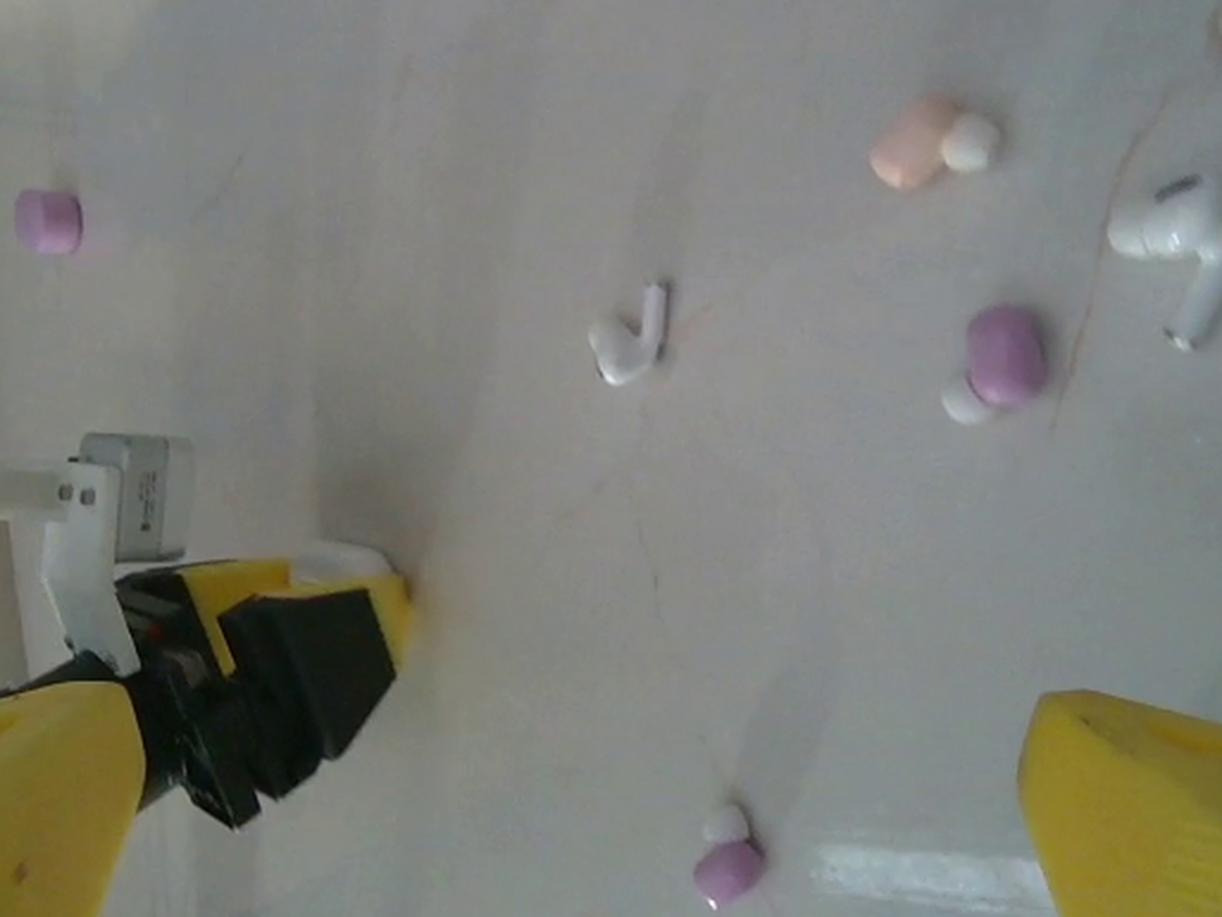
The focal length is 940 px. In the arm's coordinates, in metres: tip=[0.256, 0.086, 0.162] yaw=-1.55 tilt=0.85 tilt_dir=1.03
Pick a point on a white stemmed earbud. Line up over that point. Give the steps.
White stemmed earbud: pixel (1194, 217)
Going straight down, the gripper lands at: (1057, 525)
Error right in the image ≈ 0.026 m
Error up in the image ≈ 0.063 m
Image right, in the arm's axes = (cos(yaw), sin(yaw)) = (cos(-1.55), sin(-1.55)) = (0.021, -1.000)
Image up, in the arm's axes = (-sin(yaw), cos(yaw)) = (1.000, 0.021)
Move = error right × image right + error up × image up = 0.026 × (0.021, -1.000) + 0.063 × (1.000, 0.021) = (0.064, -0.025) m
Goal = tip + move = (0.256, 0.086) + (0.064, -0.025) = (0.320, 0.061) m
Distance to move = √(0.064² + (-0.025)²) = 0.069 m
Lined up before the move (within 0.02 m)? 0.069 ≥ 0.02, so no
